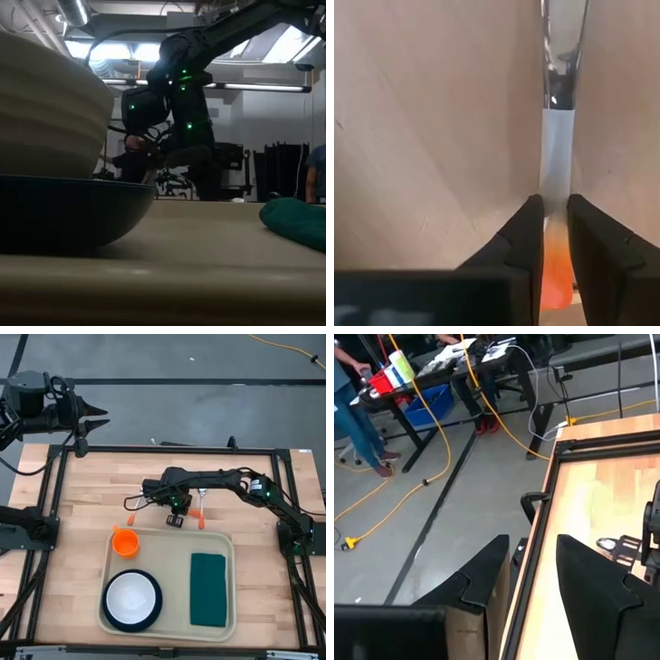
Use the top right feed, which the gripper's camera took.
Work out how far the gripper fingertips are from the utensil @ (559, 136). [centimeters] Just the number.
3.2

